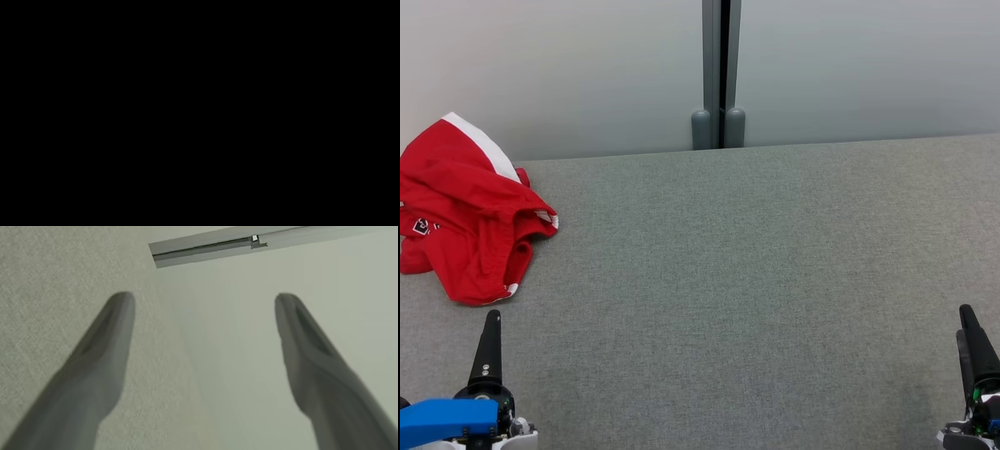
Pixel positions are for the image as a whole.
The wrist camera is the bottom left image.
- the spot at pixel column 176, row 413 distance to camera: 17.8 in
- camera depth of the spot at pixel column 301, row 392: 3.4 in
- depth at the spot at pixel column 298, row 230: 28.7 in
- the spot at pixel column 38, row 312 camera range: 9.3 in
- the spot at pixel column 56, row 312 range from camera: 10.0 in
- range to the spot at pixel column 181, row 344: 20.1 in
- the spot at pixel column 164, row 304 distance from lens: 18.3 in
